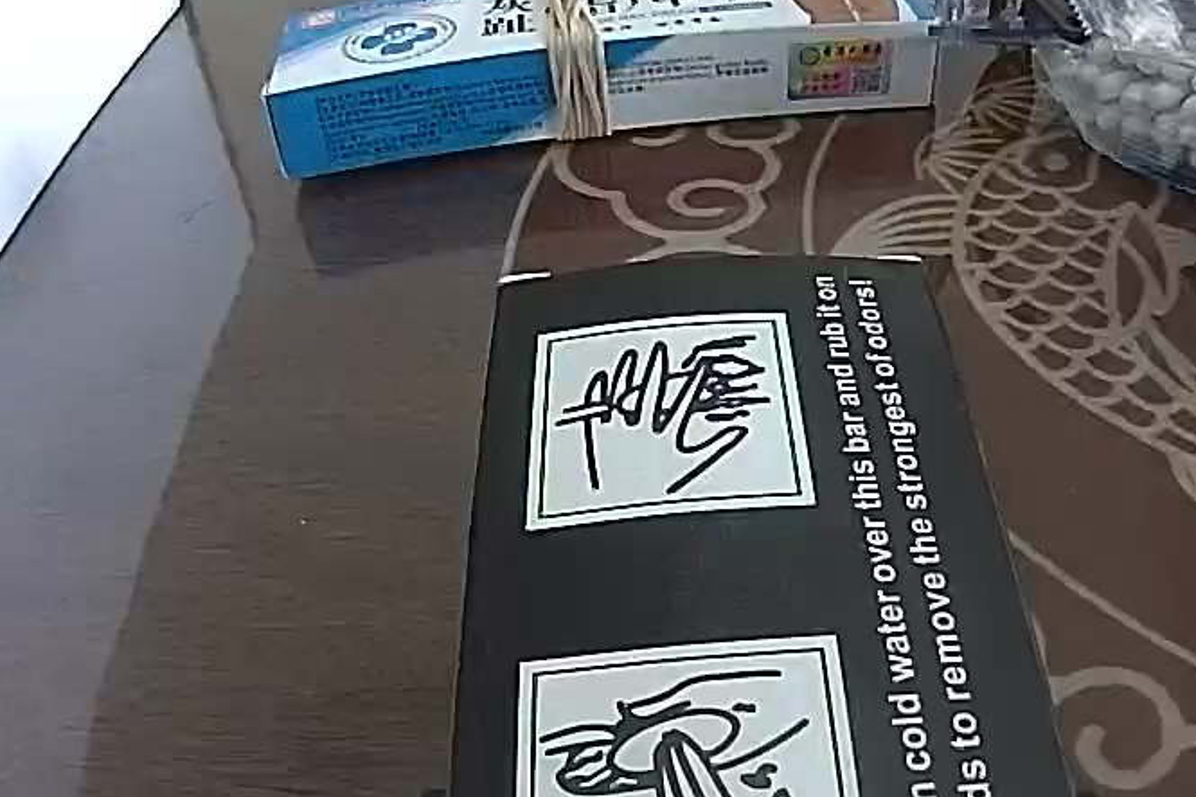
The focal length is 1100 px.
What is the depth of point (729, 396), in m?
0.13
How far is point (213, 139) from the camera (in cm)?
24.7
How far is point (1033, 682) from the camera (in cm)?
10.7
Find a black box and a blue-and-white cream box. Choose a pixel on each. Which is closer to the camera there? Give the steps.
Black box: pixel (759, 655), depth: about 10.9 cm
Blue-and-white cream box: pixel (598, 53), depth: about 21.7 cm
Depths: 10.9 < 21.7
Closer to the camera: black box
